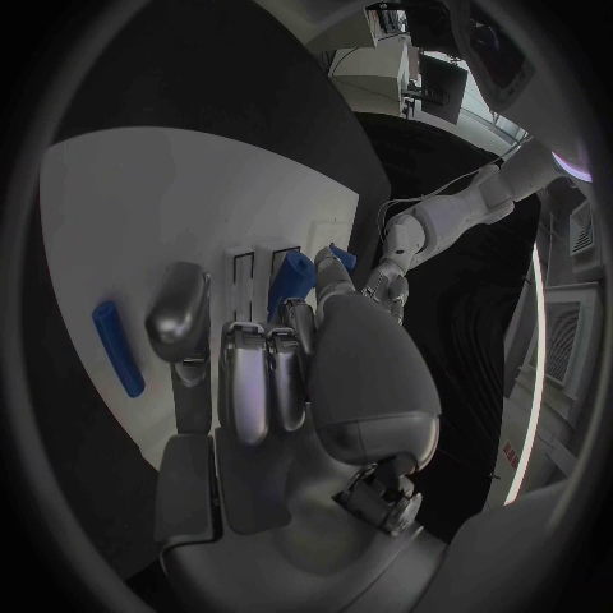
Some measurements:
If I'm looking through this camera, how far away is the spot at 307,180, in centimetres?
Around 17.2cm.
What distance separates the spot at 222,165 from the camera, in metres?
0.095m.
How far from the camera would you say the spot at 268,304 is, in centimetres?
16.9cm from the camera.
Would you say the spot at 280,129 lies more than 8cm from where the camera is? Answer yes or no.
yes
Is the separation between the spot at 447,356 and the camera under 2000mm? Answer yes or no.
yes
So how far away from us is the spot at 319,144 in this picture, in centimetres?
Estimated at 16.9cm.
